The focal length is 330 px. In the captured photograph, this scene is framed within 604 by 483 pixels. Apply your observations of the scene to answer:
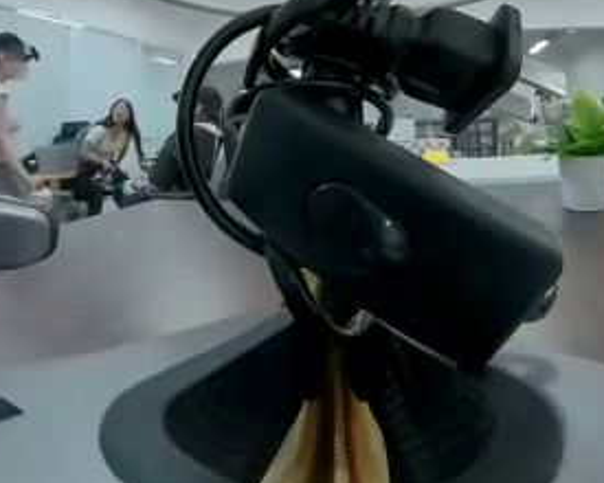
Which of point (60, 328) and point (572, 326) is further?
point (60, 328)

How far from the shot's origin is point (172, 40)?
395.8cm

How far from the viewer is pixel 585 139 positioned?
0.400m

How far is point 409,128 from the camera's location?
10.677ft

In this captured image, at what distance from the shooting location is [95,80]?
318.0cm

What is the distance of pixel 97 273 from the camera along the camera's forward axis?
427 millimetres

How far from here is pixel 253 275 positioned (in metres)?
0.413

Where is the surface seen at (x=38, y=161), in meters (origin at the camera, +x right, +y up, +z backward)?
(-2.248, 0.531, -2.450)

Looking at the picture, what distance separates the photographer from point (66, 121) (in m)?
3.009

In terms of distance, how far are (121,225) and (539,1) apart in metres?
4.831

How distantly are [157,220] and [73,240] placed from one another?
174 millimetres

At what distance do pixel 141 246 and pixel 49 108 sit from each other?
346.0 cm

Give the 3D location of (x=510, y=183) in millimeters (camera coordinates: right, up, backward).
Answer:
(584, 138, -819)

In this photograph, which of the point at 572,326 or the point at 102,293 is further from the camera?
the point at 102,293

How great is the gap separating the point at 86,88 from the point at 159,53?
1.214m

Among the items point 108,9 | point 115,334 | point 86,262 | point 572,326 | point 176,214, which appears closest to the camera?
point 572,326

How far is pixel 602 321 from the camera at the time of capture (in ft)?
0.705

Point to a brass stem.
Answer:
(321,481)
